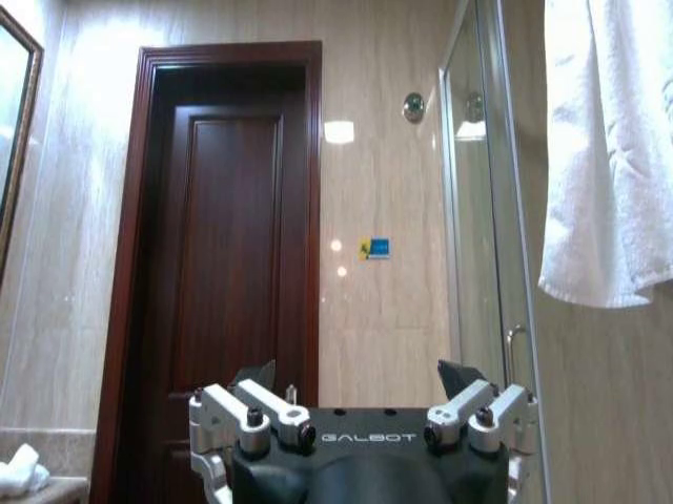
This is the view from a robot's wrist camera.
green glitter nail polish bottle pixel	No green glitter nail polish bottle visible.
